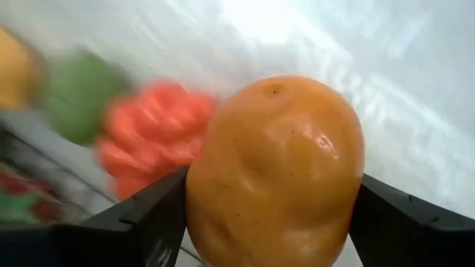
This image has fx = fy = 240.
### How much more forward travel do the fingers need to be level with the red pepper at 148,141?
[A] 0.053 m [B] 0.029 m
B

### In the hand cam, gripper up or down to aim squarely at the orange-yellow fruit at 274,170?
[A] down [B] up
B

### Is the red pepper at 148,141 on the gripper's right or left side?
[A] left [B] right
A

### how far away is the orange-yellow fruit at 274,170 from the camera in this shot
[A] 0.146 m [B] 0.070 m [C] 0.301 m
B

